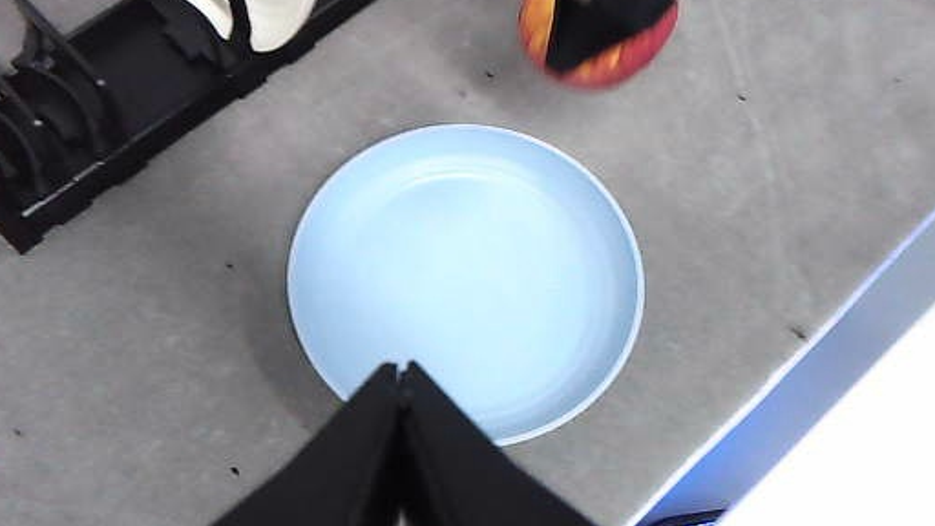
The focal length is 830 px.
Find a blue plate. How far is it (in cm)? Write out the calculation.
Pixel: (464, 252)
Edge pixels: (297, 226), (638, 325)
Size in pixels = sqrt((638 - 297)**2 + (325 - 226)**2) = 355 px
Real size ~ 20.2 cm
Distance from the camera = focal length * real size / size in pixels = 830 * 20.2 / 355 = 47.2 cm
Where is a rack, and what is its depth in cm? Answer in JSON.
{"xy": [79, 128], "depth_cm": 53.3}
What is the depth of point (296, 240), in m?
0.482
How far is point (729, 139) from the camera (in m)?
0.531
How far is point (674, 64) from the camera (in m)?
0.561
